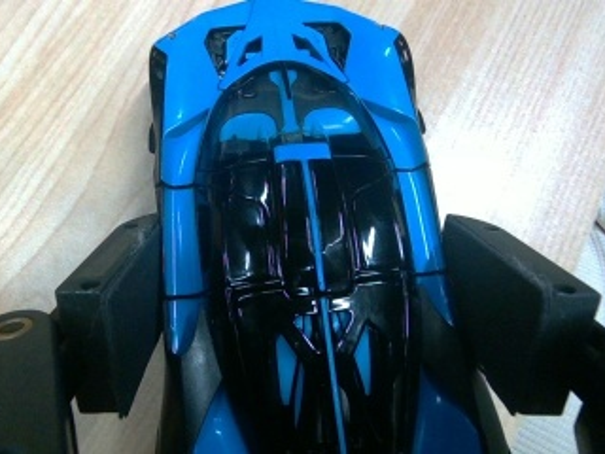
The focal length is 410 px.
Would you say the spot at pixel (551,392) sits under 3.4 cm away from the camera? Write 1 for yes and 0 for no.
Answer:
0
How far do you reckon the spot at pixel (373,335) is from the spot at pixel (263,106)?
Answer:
50 mm
